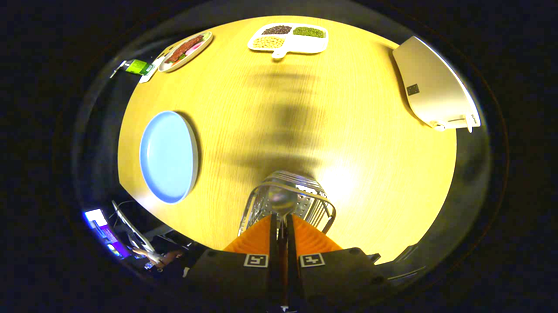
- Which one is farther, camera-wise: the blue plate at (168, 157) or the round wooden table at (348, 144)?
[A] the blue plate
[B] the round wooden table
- [A] the blue plate
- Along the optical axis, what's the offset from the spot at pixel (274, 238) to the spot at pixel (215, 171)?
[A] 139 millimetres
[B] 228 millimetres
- [A] 139 millimetres
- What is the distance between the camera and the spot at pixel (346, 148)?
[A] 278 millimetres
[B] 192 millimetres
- [B] 192 millimetres
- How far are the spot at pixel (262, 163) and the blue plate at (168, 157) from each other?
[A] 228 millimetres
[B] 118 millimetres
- [A] 228 millimetres
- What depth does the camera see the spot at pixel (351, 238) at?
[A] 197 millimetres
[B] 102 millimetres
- [A] 197 millimetres
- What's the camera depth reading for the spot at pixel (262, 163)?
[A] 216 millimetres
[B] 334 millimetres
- [A] 216 millimetres
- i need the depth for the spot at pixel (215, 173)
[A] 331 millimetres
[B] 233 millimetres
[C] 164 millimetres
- [B] 233 millimetres
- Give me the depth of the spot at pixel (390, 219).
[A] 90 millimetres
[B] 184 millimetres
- [B] 184 millimetres
